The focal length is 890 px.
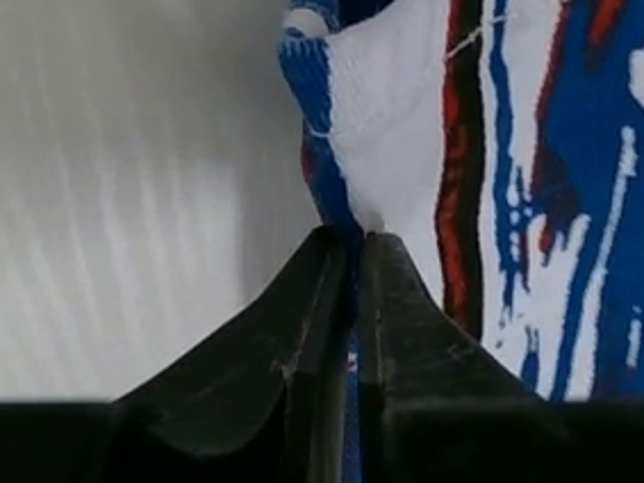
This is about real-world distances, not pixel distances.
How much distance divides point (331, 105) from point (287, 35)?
13 mm

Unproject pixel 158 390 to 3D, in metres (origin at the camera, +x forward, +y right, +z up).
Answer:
(0.084, -0.015, -0.013)

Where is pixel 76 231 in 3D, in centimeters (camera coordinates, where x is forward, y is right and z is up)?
(15.5, -4.1, 0.2)

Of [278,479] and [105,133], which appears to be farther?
[105,133]

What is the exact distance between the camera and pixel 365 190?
0.482 feet

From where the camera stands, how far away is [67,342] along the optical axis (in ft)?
0.554

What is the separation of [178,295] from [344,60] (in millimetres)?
60

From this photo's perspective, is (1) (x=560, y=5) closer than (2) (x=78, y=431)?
No

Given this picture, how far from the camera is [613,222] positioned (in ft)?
0.587

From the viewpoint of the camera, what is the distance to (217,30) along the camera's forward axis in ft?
0.462

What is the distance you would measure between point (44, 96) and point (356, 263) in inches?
2.15

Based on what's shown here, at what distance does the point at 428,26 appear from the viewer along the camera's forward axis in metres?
0.137

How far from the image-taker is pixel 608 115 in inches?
6.34

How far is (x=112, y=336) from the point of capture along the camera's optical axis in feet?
0.560

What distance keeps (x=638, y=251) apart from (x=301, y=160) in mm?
79

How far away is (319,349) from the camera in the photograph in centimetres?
10.2

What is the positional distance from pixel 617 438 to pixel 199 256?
0.449 feet

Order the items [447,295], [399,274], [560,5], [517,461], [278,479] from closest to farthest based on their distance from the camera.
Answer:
[517,461] → [278,479] → [399,274] → [560,5] → [447,295]

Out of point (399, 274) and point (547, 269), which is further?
point (547, 269)

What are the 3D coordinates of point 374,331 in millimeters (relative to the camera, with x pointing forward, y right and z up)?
(98, 6, -10)

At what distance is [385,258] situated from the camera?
0.125 meters

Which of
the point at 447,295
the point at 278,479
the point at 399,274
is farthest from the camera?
the point at 447,295
